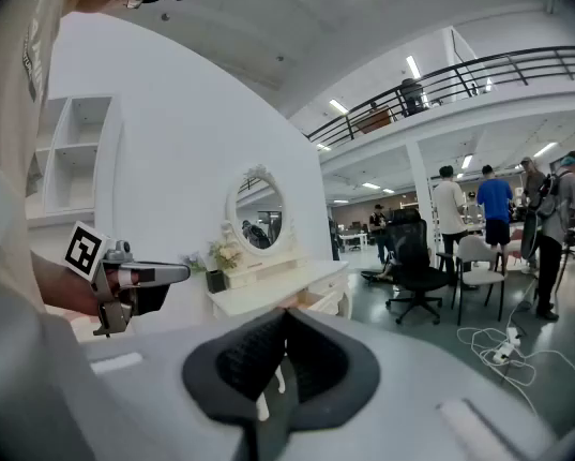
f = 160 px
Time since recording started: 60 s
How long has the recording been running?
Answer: The recording has been running for 60 s.
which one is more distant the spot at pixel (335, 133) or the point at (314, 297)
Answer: spot at pixel (335, 133)
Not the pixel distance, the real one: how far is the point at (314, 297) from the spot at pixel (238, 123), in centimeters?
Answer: 148
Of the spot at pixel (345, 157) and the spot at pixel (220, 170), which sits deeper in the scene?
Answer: spot at pixel (345, 157)
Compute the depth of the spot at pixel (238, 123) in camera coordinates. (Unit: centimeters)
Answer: 120
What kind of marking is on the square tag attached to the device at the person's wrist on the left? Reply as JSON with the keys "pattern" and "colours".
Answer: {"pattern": "blocky square fiducial marker", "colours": ["black", "white"]}
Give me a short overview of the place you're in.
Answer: I'm in a large, bright indoor space with white walls and an upper level behind a dark railing. A white dressing table with a mirror stands against the wall ahead, with shelves to its left. On the right there are chairs, several people standing and some white cables on the floor.
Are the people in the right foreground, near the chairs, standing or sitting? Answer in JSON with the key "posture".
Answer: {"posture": "standing"}
